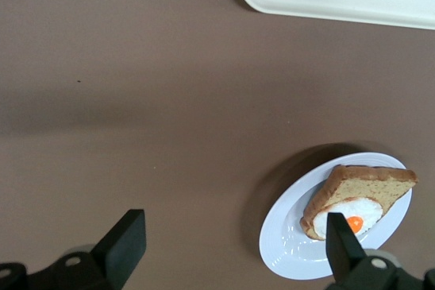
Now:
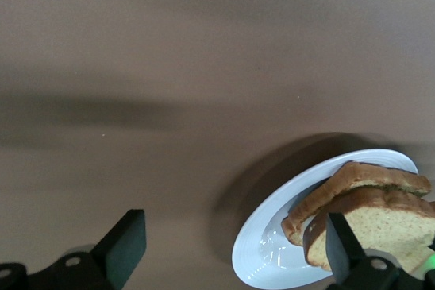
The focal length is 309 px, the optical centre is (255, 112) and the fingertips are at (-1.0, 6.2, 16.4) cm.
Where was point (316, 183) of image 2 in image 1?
[318, 185]
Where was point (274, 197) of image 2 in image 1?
[283, 198]
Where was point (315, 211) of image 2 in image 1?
[321, 209]
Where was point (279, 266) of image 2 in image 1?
[301, 259]
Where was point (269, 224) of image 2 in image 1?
[285, 221]
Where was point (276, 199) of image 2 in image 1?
[285, 200]
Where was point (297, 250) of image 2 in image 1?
[315, 244]
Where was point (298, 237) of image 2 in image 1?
[313, 232]
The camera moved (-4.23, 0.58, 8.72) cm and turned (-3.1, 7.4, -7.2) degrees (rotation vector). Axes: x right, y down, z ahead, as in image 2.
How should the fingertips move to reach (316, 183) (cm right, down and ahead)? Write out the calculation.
Same point in image 1: (318, 185)
Lens distortion: small
Corrected for the turn = (318, 185) rotated by (3.1, -7.4, 7.2) degrees = (269, 171)
Disparity in x = 269 - 316 = -47 px
Pixels from centre = 269 - 255 = 14 px
Depth = (focal length * move right - pixels from centre * move ahead) / disparity = (309 * (-4.23) - 14 * 8.72) / (-47) = (-1307.07 - 122.08) / (-47) = -1429.15 / (-47) = 30.4 cm
Right of the camera = (x - centre x) * depth / focal length = (316 - 255) * 30.4 / 309 = 6.0 cm
Down from the camera = (y - centre y) * depth / focal length = (183 - 112) * 30.4 / 309 = 7.0 cm
From the fingertips = (right, down, depth) - fingertips = (6.0, 7.0, 30.4) - (-1.0, 6.2, 16.4) = (7.0, 0.8, 14.0) cm
Is that point where the fingertips would close? no
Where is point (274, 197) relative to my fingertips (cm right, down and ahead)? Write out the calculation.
Same point in image 1: (283, 198)
Lens distortion: small
Corrected for the turn = (283, 198) rotated by (3.1, -7.4, 7.2) degrees = (233, 180)
Disparity in x = 233 - 274 = -41 px
Pixels from centre = 233 - 255 = -22 px
Depth = (focal length * move right - pixels from centre * move ahead) / disparity = (309 * (-4.23) - (-22) * 8.72) / (-41) = (-1307.07 - (-191.84)) / (-41) = -1115.23 / (-41) = 27.2 cm
Right of the camera = (x - centre x) * depth / focal length = (274 - 255) * 27.2 / 309 = 1.7 cm
Down from the camera = (y - centre y) * depth / focal length = (197 - 112) * 27.2 / 309 = 7.5 cm
From the fingertips = (right, down, depth) - fingertips = (1.7, 7.5, 27.2) - (-1.0, 6.2, 16.4) = (2.7, 1.3, 10.8) cm
Is that point where the fingertips would close? no
